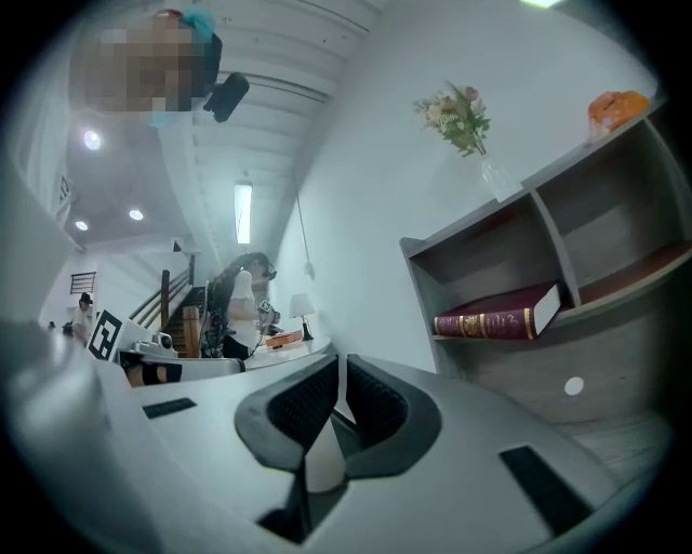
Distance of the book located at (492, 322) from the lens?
The camera is 20.2 centimeters from the book located at (492, 322).
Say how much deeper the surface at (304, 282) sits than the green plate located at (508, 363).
I don't see a green plate.
